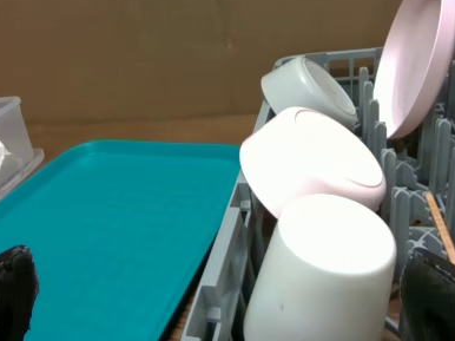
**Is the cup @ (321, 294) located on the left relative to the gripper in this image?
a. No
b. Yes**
a

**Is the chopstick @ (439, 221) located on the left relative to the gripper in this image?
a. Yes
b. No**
b

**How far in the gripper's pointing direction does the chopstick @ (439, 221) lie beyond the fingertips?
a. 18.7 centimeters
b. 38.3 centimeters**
a

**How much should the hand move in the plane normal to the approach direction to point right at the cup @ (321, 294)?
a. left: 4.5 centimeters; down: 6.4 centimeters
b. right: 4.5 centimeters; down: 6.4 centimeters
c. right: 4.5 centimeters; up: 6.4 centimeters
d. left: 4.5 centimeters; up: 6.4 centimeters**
b

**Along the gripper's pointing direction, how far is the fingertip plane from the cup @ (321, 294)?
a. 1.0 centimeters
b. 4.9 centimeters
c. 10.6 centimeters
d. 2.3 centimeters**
b

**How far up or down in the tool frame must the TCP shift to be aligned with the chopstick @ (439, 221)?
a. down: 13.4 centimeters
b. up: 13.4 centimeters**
a

